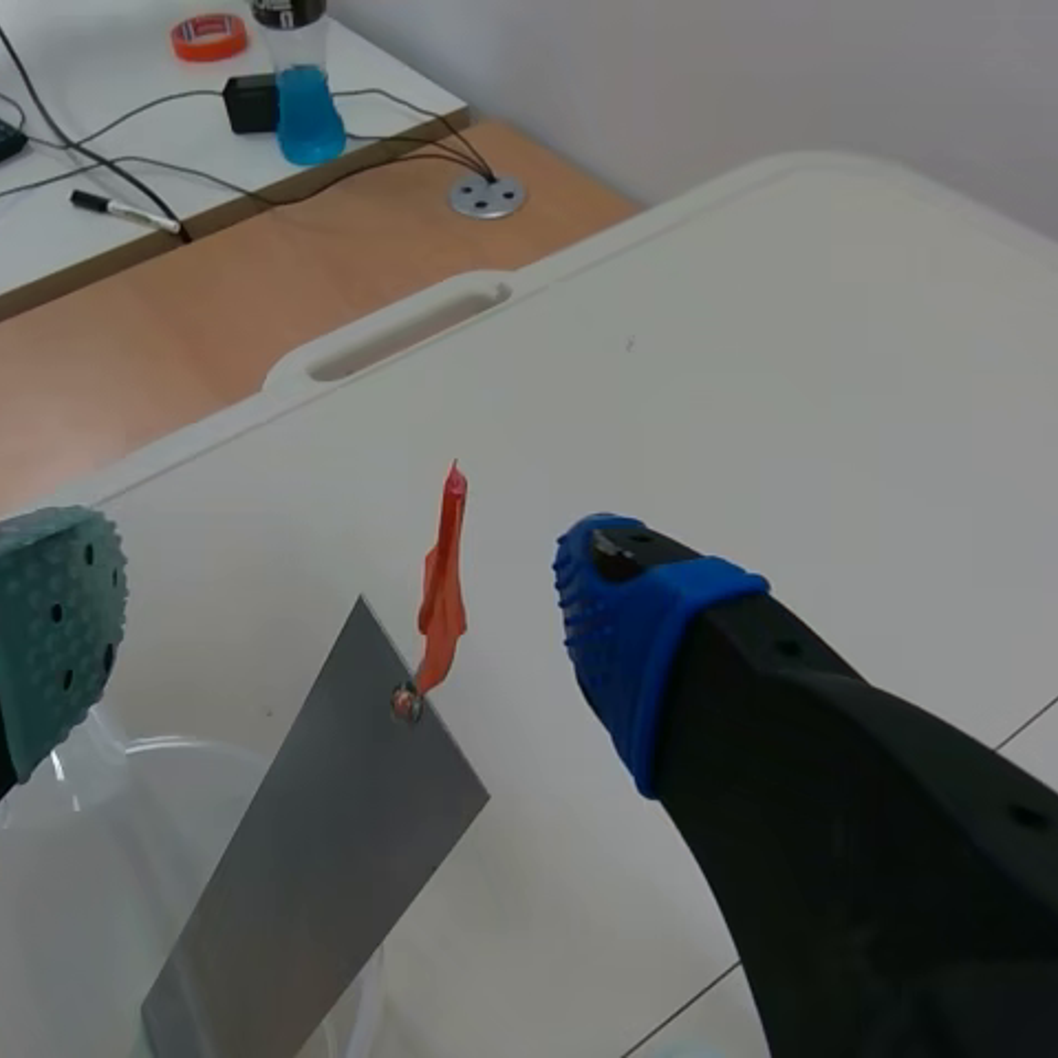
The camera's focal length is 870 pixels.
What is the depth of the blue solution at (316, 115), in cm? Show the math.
True span ≈ 5.6 cm
Edge pixels: (281, 115), (338, 115)
Span in pixels = 338 - 281 = 57 px
Distance = focal length * true span / span in pixels = 870 * 5.6 / 57 = 85.5 cm
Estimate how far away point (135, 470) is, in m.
0.339
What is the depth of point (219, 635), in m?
0.296
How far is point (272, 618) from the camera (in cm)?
30.0
